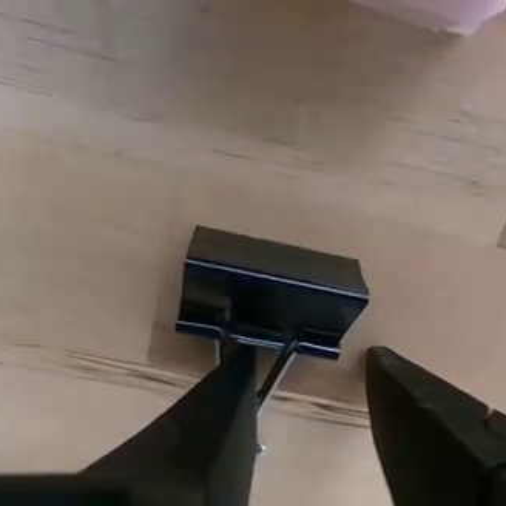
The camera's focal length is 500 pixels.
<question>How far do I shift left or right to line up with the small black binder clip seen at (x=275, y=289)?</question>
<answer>1.0 centimetres to the left.</answer>
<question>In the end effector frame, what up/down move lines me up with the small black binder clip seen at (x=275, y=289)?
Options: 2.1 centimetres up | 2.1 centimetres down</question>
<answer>2.1 centimetres up</answer>
